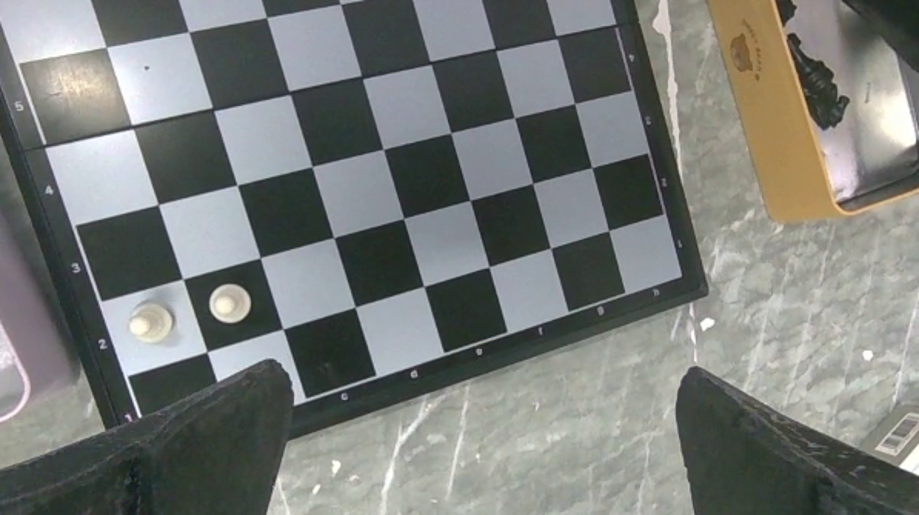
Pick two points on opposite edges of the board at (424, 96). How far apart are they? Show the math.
True span ~ 27.8 cm
Edge pixels: (28, 201), (641, 40)
Apparent span = sqrt((641 - 28)**2 + (201 - 40)**2) = 634 px
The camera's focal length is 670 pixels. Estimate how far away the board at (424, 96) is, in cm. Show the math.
Depth = focal length * true span / apparent span = 670 * 27.8 / 634 = 29.4 cm
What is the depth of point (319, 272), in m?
0.29
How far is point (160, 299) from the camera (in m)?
0.27
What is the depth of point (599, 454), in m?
0.35
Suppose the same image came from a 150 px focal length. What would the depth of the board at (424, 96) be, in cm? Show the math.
Depth = focal length * true span / apparent span = 150 * 27.8 / 634 = 6.6 cm
